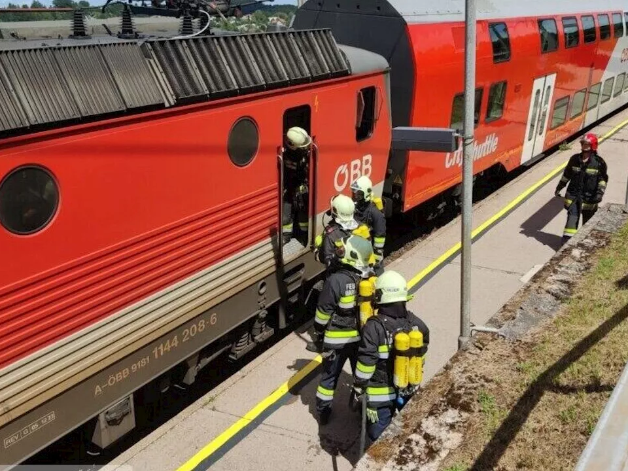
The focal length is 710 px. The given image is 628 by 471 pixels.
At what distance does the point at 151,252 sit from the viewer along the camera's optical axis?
18.7 ft

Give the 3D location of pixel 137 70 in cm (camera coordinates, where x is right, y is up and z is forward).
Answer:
(-137, 128, 554)

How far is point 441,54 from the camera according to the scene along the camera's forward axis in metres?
10.2

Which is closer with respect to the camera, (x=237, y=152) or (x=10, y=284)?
(x=10, y=284)

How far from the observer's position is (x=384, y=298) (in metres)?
5.33

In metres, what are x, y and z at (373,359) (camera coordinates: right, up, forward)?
(0.45, -0.94, 5.34)

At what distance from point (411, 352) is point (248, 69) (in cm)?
307

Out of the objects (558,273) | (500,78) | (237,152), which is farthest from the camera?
(500,78)

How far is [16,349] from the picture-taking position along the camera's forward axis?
467 cm

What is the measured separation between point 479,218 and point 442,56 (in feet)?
11.1

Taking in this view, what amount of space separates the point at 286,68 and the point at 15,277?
141 inches

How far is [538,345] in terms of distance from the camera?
6.33 meters

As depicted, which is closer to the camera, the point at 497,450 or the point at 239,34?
the point at 497,450

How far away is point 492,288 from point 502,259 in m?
1.17

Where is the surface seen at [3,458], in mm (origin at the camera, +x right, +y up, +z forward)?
(-2059, -1479, 4751)

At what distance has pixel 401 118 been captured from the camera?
9977mm

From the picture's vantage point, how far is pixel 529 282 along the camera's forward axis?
7803 mm

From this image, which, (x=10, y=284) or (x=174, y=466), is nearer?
(x=10, y=284)

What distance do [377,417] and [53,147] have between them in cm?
312

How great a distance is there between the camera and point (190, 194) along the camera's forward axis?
600 cm

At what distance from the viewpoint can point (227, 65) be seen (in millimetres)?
6395

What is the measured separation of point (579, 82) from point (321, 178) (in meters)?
11.0

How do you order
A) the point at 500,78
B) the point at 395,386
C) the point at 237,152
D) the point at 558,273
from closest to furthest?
1. the point at 395,386
2. the point at 237,152
3. the point at 558,273
4. the point at 500,78
